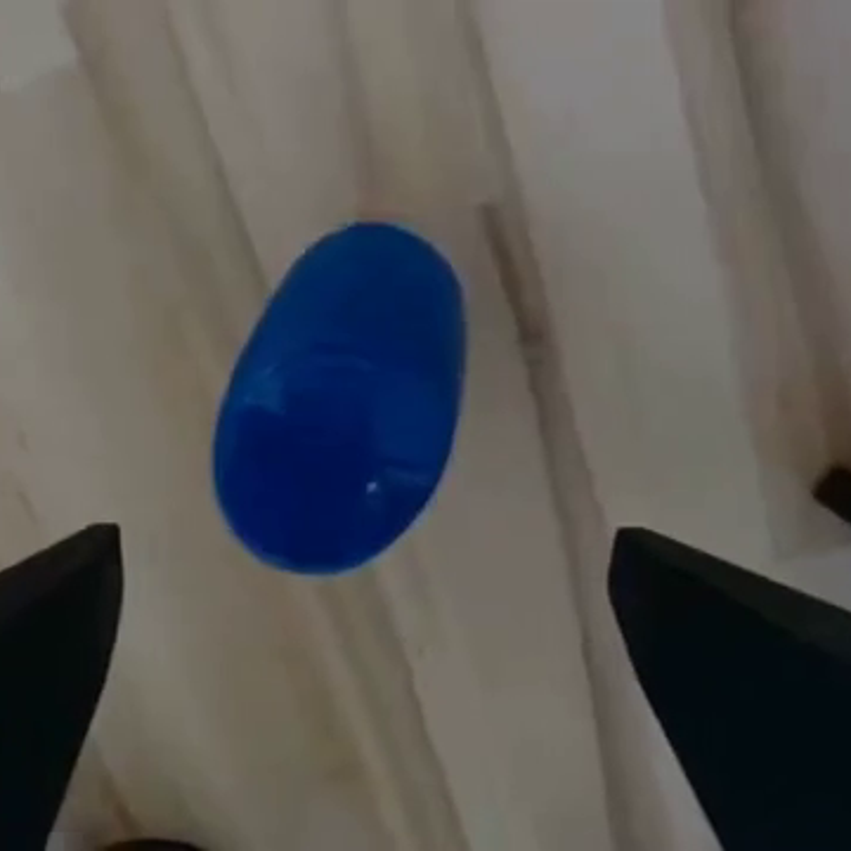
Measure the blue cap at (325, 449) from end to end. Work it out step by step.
Physical size ≈ 6.3 cm
Endpoints: (278, 565), (414, 235)
Apparent size = √((414 − 278)² + (565 − 235)²) = 357 px
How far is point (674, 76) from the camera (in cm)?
18.4
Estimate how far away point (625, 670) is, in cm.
23.7
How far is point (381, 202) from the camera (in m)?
0.199
